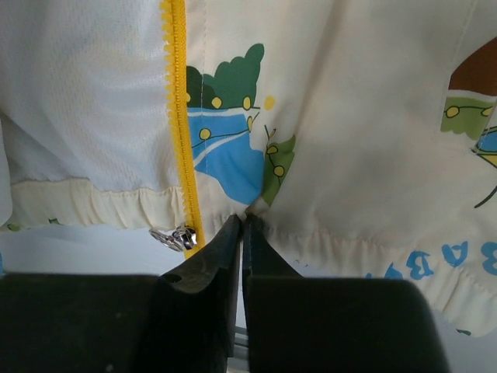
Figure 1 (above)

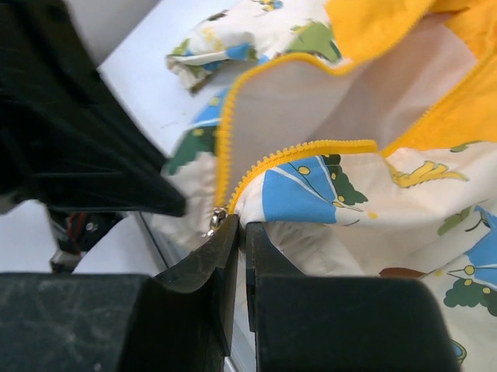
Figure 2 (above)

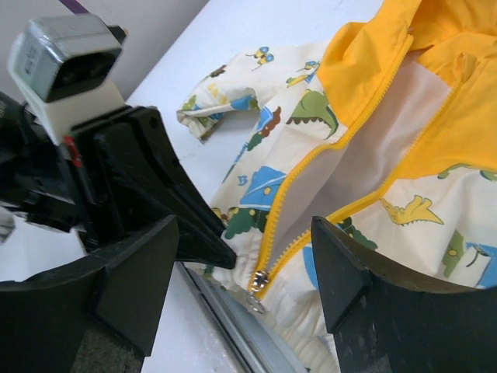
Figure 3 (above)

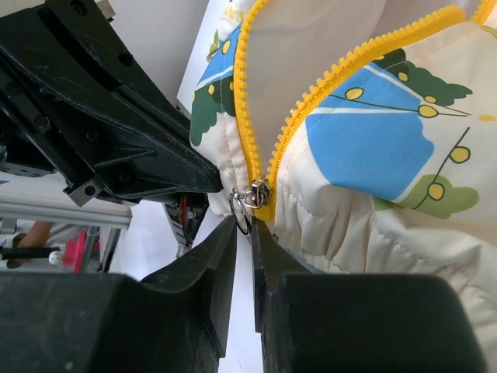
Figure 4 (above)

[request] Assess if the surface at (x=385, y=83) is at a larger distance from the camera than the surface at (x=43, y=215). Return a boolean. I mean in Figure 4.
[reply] false
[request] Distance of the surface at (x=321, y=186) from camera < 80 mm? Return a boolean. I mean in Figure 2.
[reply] false
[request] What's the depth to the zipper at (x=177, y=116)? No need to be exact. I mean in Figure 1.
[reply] 122 mm
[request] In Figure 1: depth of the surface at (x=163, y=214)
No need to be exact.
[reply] 147 mm
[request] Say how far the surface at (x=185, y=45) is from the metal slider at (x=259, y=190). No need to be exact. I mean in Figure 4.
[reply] 615 mm
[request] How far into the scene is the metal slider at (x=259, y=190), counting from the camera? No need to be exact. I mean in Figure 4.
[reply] 134 mm
